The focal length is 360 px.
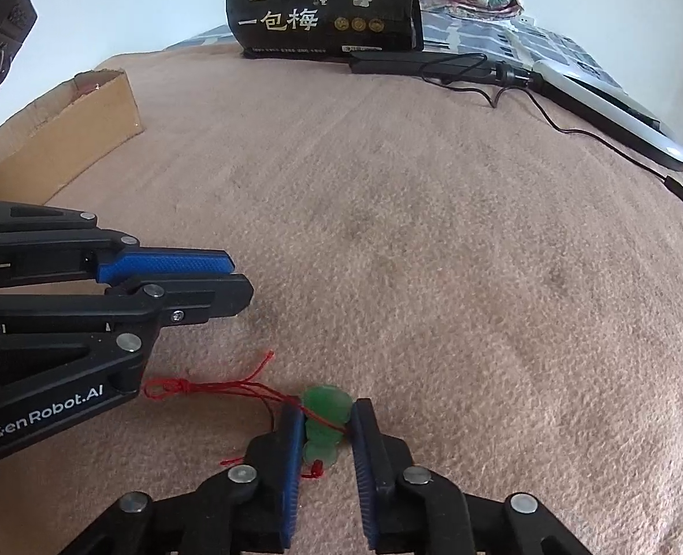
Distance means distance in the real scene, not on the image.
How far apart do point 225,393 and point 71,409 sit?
69 millimetres

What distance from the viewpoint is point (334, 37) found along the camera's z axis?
344mm

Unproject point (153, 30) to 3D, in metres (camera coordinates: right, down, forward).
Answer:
(-0.402, -0.572, 0.572)

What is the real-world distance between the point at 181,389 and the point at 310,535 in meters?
0.075

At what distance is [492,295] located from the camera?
15.3 cm

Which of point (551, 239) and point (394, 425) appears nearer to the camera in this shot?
point (394, 425)

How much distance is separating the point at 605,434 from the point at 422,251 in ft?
0.401

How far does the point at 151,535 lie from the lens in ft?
0.175

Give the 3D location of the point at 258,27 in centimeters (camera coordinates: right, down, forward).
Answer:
(-9.7, -32.0, 35.9)

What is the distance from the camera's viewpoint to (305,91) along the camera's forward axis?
0.304 meters

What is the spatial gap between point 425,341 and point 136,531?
0.394 ft

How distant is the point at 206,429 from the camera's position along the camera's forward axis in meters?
0.116

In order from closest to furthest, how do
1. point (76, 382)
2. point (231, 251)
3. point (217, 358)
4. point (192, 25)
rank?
1. point (76, 382)
2. point (217, 358)
3. point (231, 251)
4. point (192, 25)

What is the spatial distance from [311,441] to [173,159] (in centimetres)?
22.2

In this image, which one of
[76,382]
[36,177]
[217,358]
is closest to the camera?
[76,382]

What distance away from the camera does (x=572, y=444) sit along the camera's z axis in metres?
0.108

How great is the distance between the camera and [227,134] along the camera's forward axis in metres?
0.253

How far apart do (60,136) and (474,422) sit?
336 mm

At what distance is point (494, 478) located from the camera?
10.4cm

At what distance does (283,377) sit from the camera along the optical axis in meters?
0.130

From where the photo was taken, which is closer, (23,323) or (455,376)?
(23,323)

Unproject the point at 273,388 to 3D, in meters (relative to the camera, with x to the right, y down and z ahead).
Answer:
(-0.026, 0.042, 0.127)

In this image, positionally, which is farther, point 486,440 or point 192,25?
point 192,25
